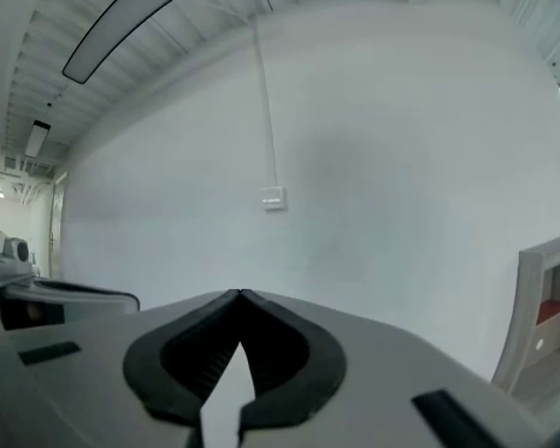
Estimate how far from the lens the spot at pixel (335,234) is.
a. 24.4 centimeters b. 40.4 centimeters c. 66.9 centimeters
c
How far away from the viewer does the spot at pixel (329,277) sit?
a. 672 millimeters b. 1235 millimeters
a
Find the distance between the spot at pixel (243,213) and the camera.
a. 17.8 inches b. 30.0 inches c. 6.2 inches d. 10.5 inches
b
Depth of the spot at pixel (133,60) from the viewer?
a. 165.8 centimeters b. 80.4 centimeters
b
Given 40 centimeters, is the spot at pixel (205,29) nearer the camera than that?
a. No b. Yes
a
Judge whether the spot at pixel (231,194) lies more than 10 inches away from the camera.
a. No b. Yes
b
